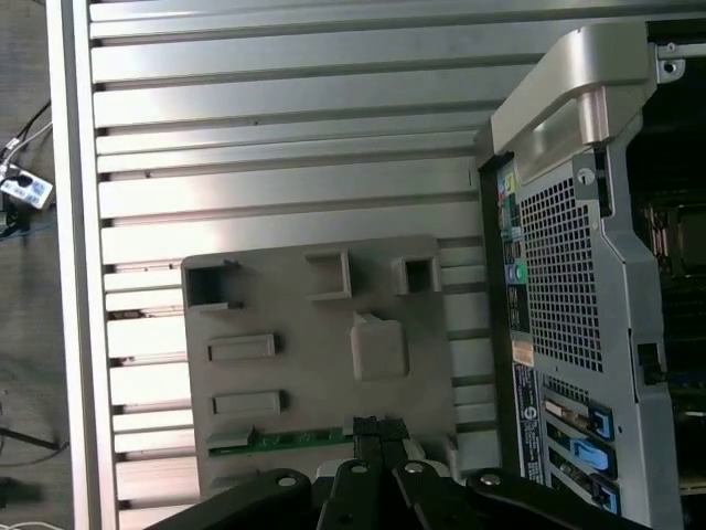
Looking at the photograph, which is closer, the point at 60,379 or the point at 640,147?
the point at 640,147

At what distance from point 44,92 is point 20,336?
67.1cm

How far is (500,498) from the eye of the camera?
10.4 centimetres

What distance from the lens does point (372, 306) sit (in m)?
0.366

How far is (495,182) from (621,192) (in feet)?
0.460

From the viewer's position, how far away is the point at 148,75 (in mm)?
377

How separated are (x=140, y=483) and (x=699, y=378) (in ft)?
1.539

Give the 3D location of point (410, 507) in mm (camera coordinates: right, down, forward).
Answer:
(14, 55, 102)

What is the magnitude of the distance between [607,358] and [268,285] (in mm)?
247

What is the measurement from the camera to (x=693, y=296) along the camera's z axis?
0.360 m

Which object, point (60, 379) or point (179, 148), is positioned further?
point (60, 379)

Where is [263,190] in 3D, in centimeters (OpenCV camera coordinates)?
(-7.6, -7.0, 37.6)

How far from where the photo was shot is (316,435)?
349 millimetres

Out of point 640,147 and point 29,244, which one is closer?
point 640,147

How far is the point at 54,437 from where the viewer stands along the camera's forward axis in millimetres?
1155

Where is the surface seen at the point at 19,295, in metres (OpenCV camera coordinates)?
(-0.891, 0.064, 1.160)

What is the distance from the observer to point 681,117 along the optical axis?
341 millimetres

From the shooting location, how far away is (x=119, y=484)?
14.32 inches

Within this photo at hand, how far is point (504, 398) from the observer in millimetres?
358

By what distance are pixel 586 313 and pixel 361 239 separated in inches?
7.34

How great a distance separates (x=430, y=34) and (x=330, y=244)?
206 mm
